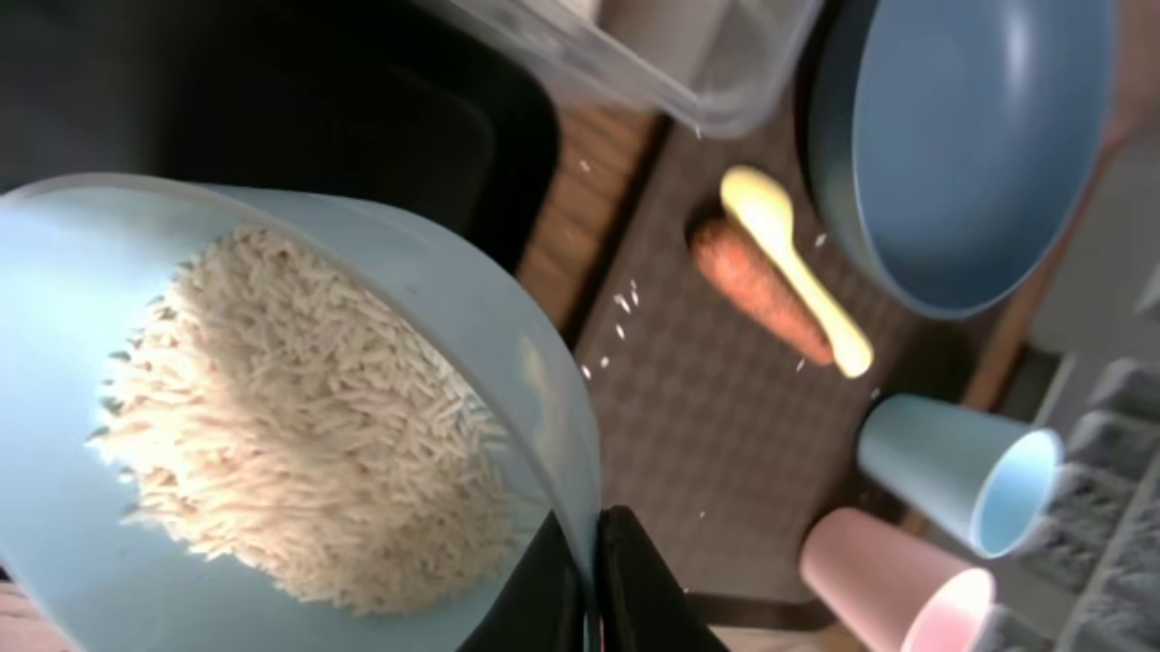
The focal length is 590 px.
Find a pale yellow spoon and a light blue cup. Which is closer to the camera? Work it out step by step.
Pale yellow spoon: pixel (754, 198), depth: about 28.2 cm
Light blue cup: pixel (965, 462), depth: about 31.2 cm
Depths: 28.2 < 31.2
Closer: pale yellow spoon
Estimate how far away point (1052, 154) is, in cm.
33.5
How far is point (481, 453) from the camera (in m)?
0.121
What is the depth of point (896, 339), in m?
0.371
